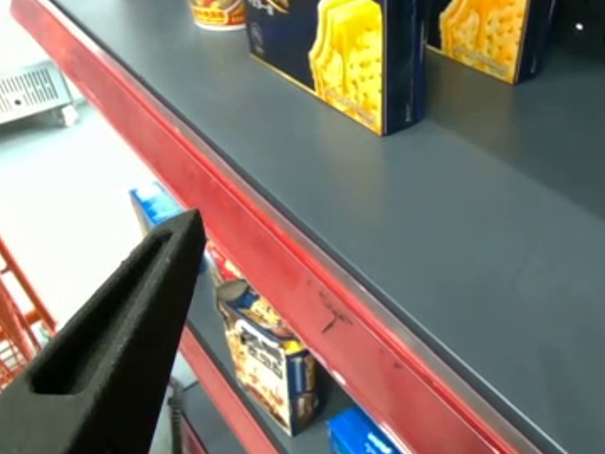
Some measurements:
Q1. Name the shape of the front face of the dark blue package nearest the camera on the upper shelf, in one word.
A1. Rectangle

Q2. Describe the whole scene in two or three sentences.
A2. A grey shelf with a red front edge runs diagonally across the view, holding dark blue boxes with pictures of yellow crackers and part of a round container. On a lower level there are more packaged goods, including a dark package with food pictured on it and some blue packages. A black gripper finger reaches in from the lower left, with a pale floor and an orange-red wire structure behind it.

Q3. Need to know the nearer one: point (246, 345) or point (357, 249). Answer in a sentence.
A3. I'd say point (357, 249).

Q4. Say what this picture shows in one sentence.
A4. It shows a tilted view of red-edged grey shelves stocked with packaged food, with a black gripper finger in the foreground.

